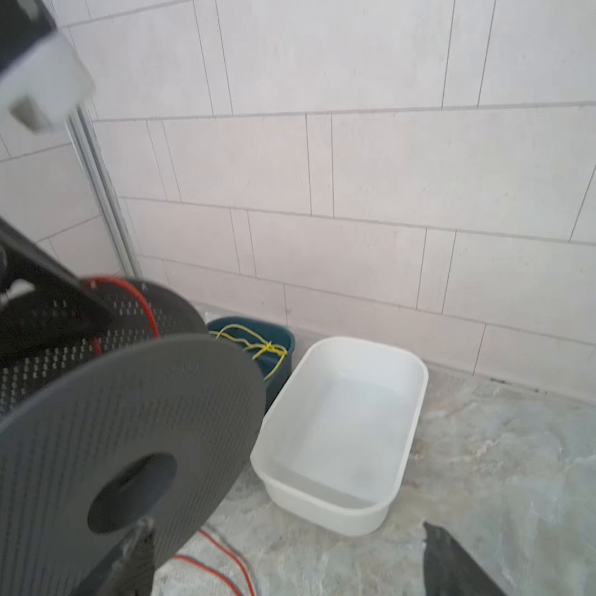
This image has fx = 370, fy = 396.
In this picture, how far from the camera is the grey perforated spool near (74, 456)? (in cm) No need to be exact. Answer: It's roughly 16 centimetres from the lens.
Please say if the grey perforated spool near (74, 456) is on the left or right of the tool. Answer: Left, judging by the image.
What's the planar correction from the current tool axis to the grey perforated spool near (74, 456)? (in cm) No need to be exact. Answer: Go 9 centimetres left and 3 centimetres down.
